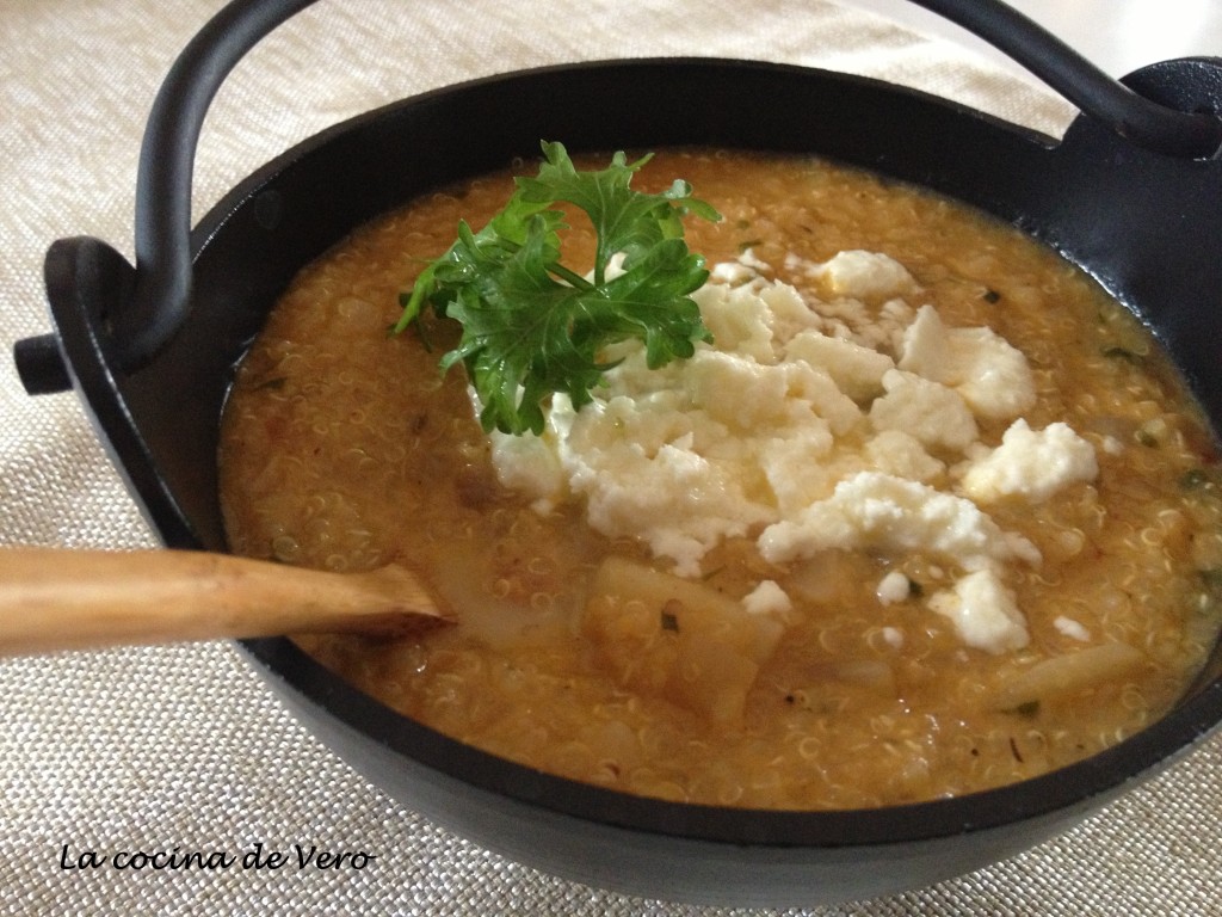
Estimate how far from the lens the potato slice at pixel x=677, y=639 is.
0.243 meters.
What is the maximum extent of the crumbled white cheese at pixel x=810, y=438?
0.091 meters.
How distant is the potato slice at pixel x=677, y=639 from the crumbled white cheese at pixel x=810, y=438?
0.040 meters.
